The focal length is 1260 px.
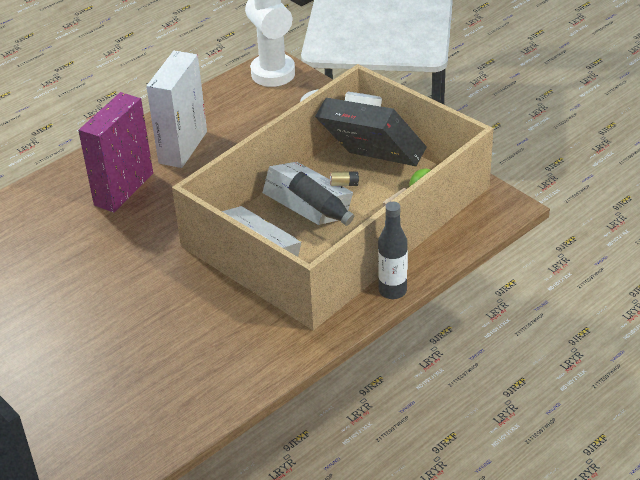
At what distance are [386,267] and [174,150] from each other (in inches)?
26.37

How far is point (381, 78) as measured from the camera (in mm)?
2953

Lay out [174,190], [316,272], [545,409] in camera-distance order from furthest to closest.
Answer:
[545,409] → [174,190] → [316,272]

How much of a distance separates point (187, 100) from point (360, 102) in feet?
1.340

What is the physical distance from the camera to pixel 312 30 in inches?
153.02

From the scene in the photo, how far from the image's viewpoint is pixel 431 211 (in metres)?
2.746

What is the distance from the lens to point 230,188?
2.818 metres

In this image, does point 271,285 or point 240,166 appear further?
point 240,166

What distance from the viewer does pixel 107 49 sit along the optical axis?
469.1 centimetres

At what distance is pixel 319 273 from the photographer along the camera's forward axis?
2.507 m

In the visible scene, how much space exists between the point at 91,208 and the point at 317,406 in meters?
0.862

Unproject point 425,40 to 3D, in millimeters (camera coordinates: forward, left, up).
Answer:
(3821, -320, 605)

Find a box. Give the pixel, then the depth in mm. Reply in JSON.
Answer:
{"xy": [116, 151], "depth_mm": 2822}

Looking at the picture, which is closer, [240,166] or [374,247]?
[374,247]

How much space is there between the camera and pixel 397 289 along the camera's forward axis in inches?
103.52

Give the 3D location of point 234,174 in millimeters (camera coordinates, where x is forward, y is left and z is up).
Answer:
(2807, 190, 146)

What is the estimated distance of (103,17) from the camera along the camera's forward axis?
486.0cm

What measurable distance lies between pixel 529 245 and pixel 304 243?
1.215 metres
